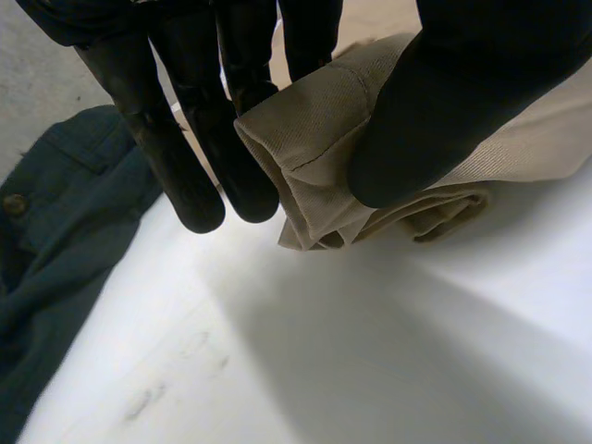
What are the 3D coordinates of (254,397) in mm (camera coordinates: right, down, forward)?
(-19, 78, 164)

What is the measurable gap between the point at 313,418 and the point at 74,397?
0.537 ft

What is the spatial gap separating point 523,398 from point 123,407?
0.628 ft

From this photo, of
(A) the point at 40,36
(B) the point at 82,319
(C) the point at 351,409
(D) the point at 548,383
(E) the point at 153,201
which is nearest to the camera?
(D) the point at 548,383

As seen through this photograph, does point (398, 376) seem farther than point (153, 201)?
No

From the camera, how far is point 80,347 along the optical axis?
9.91 inches

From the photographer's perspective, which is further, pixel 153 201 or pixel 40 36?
pixel 40 36

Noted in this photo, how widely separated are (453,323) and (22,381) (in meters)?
0.271

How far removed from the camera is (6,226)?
30.1 centimetres

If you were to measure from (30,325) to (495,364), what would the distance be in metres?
0.301

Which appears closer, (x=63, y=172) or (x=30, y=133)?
(x=63, y=172)

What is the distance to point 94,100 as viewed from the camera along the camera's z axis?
0.616 meters

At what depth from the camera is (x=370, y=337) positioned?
15.8 cm

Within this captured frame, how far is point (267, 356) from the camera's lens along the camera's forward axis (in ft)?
0.575

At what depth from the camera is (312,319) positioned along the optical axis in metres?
0.177

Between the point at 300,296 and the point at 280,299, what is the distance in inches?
0.47

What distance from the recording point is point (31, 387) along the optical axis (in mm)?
238

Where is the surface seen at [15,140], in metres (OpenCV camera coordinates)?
(-0.451, -0.136, 0.576)

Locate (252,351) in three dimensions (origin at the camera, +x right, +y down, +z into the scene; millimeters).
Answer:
(-22, 63, 181)

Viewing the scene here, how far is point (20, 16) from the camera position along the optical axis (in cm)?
53.4

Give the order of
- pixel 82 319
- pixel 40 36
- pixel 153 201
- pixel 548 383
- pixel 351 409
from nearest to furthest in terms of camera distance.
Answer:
pixel 548 383, pixel 351 409, pixel 82 319, pixel 153 201, pixel 40 36

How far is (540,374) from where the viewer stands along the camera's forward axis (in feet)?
0.399

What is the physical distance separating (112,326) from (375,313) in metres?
0.187
